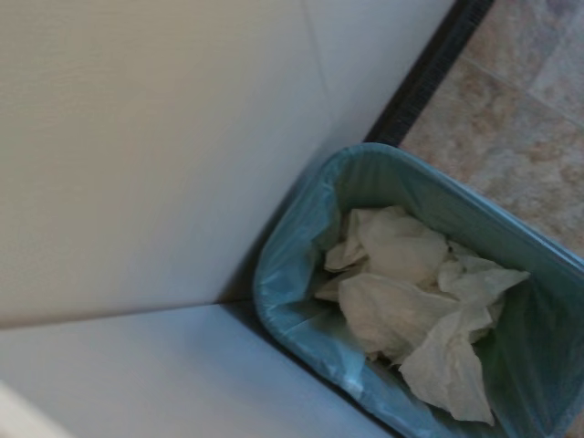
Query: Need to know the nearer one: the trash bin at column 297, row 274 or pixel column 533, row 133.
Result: trash bin at column 297, row 274
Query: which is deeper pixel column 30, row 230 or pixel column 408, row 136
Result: pixel column 408, row 136
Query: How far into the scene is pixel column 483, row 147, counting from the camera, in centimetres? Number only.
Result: 128.2
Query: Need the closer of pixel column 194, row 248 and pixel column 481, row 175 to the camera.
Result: pixel column 194, row 248
